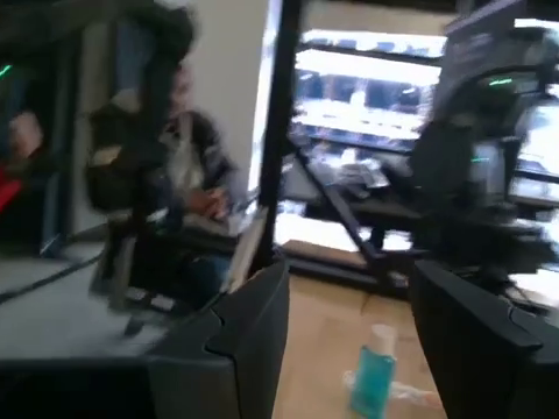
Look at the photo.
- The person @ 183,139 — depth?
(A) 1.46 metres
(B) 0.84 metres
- A
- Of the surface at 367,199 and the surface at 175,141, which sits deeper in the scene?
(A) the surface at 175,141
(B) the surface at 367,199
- A
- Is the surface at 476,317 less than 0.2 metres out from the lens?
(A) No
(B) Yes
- B
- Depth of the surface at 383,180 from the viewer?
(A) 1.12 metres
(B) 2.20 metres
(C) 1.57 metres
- A
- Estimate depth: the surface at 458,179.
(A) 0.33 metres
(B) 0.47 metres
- A
